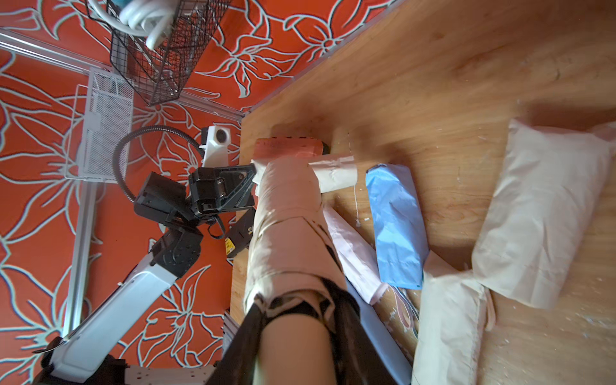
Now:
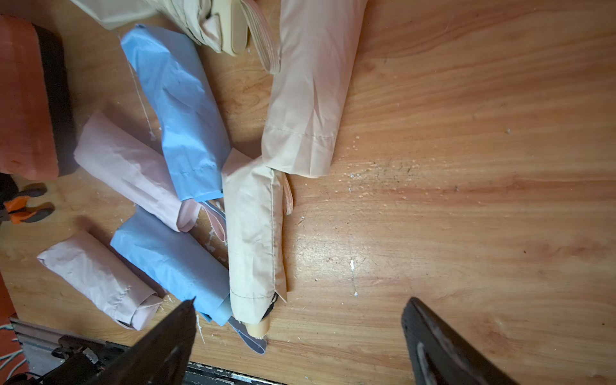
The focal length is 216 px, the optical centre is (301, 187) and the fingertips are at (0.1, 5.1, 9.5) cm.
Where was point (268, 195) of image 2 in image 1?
[474, 307]
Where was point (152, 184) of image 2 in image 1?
[359, 261]
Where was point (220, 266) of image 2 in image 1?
[400, 350]
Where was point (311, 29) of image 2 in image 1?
[543, 184]
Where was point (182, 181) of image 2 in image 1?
[388, 268]
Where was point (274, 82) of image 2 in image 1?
[490, 213]
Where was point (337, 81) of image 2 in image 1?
[573, 227]
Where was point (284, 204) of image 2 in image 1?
[486, 320]
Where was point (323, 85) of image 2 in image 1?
[555, 228]
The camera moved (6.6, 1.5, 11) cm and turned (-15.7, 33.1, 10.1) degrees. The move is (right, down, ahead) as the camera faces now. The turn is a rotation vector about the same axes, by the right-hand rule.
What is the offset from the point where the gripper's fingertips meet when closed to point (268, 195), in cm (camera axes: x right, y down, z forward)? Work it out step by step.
Same point in image 1: (474, 307)
Lens distortion: small
With the camera's turn undone = (474, 307) rotated by (15.7, -33.1, -10.1) degrees = (324, 207)
Disparity in x = 324 - 268 = 56 px
Pixels from centre = 324 - 301 = 23 px
Depth = (focal length · move right - pixels from centre · move ahead) / disparity = (216 · 6.6 - 23 · 11) / 56 = (1425.6 - 253) / 56 = 1172.6 / 56 = 20.9 cm
Right of the camera = (x - centre x) · depth / focal length = (268 - 301) · 20.9 / 216 = -3.2 cm
Down from the camera = (y - centre y) · depth / focal length = (195 - 187) · 20.9 / 216 = 0.8 cm
Offset = (right, down, depth) - fingertips = (-3.2, 0.8, 20.9) - (0.1, 5.1, 9.5) = (-3.3, -4.3, 11.4) cm
If I closed now, would that point be between the fingertips? no
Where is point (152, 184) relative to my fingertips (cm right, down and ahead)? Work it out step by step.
Same point in image 1: (359, 261)
Lens distortion: small
With the camera's turn undone = (359, 261) rotated by (15.7, -33.1, -10.1) degrees = (237, 198)
Disparity in x = 237 - 152 = 85 px
Pixels from centre = 237 - 301 = -64 px
Depth = (focal length · move right - pixels from centre · move ahead) / disparity = (216 · 6.6 - (-64) · 11) / 85 = (1425.6 - (-704)) / 85 = 2129.6 / 85 = 25.1 cm
Right of the camera = (x - centre x) · depth / focal length = (152 - 301) · 25.1 / 216 = -17.3 cm
Down from the camera = (y - centre y) · depth / focal length = (184 - 187) · 25.1 / 216 = -0.3 cm
Offset = (right, down, depth) - fingertips = (-17.3, -0.3, 25.1) - (0.1, 5.1, 9.5) = (-17.4, -5.4, 15.6) cm
If I closed now, would that point be between the fingertips? no
